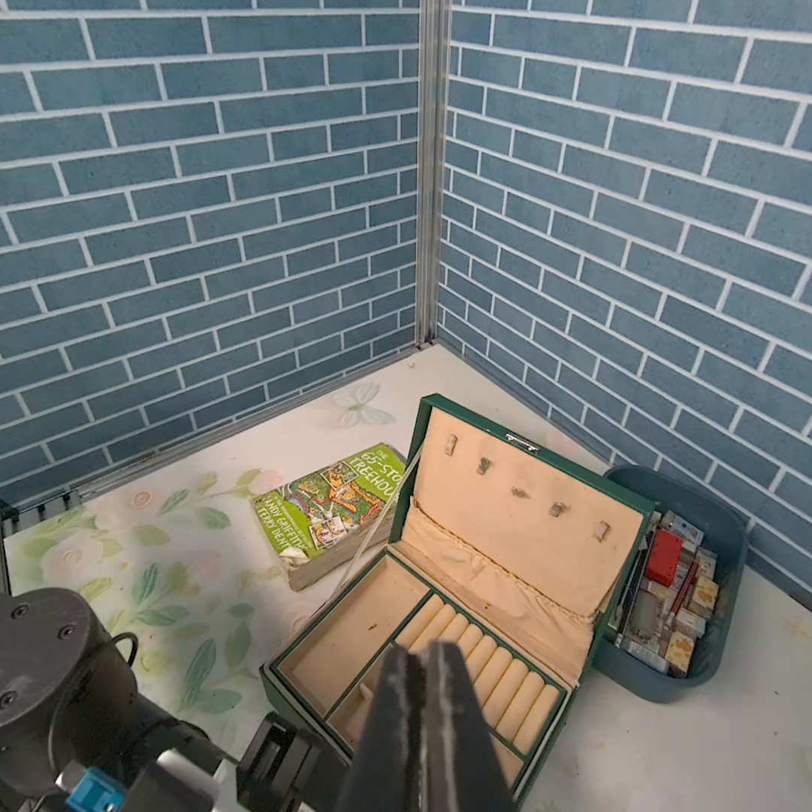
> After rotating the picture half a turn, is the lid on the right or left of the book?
Left
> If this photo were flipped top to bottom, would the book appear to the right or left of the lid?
Left
